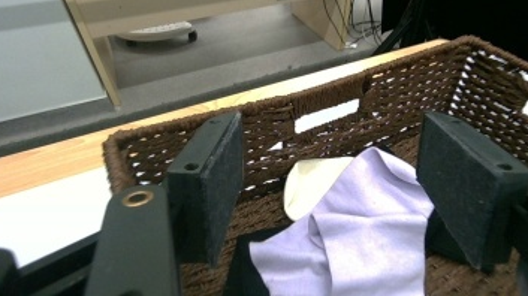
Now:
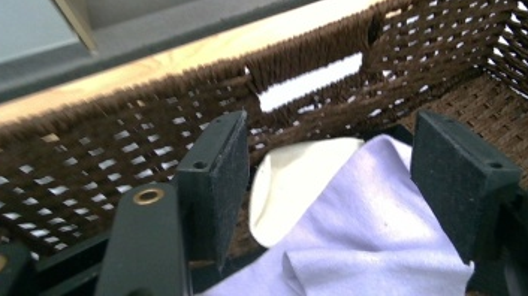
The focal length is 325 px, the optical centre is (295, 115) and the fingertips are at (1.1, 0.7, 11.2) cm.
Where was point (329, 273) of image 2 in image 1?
[339, 227]
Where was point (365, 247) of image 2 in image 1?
[361, 215]
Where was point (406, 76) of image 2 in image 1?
[388, 117]
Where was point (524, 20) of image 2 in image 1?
[466, 83]
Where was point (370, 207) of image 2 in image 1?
[363, 192]
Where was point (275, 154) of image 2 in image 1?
[301, 164]
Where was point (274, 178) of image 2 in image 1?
[300, 179]
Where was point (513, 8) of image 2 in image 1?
[459, 75]
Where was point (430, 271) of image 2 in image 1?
[401, 226]
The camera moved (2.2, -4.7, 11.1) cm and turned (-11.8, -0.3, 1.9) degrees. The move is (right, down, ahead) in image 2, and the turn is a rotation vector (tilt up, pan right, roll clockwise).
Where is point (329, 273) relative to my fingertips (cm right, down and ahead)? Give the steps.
Match in image 1: (339, 227)
Lens distortion: small
With the camera's turn undone = (339, 227) rotated by (11.8, 0.3, -1.9) degrees = (341, 155)
Parallax in y = 155 - 273 = -118 px
Pixels from centre = 155 - 115 = 40 px
Depth = (focal length × move down - pixels from centre × move ahead) / parallax = (325 × (-4.7) - 40 × 11.1) / (-118) = (-1527.5 - 444) / (-118) = -1971.5 / (-118) = 16.7 cm
Right of the camera = (x - centre x) × depth / focal length = (329 - 295) × 16.7 / 325 = 1.7 cm
Down from the camera = (y - centre y) × depth / focal length = (273 - 115) × 16.7 / 325 = 8.1 cm
From the fingertips = (right, down, depth) - fingertips = (1.7, 8.1, 16.7) - (1.1, 0.7, 11.2) = (0.6, 7.4, 5.5) cm
Between the fingers? no
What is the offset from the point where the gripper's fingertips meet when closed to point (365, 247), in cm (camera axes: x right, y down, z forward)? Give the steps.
Match in image 1: (361, 215)
Lens distortion: small
With the camera's turn undone = (361, 215) rotated by (11.8, 0.3, -1.9) degrees = (362, 143)
Parallax in y = 143 - 247 = -104 px
Pixels from centre = 143 - 115 = 28 px
Depth = (focal length × move down - pixels from centre × move ahead) / parallax = (325 × (-4.7) - 28 × 11.1) / (-104) = (-1527.5 - 310.8) / (-104) = -1838.3 / (-104) = 17.7 cm
Right of the camera = (x - centre x) × depth / focal length = (365 - 295) × 17.7 / 325 = 3.8 cm
Down from the camera = (y - centre y) × depth / focal length = (247 - 115) × 17.7 / 325 = 7.2 cm
From the fingertips = (right, down, depth) - fingertips = (3.8, 7.2, 17.7) - (1.1, 0.7, 11.2) = (2.7, 6.5, 6.5) cm
Between the fingers? no
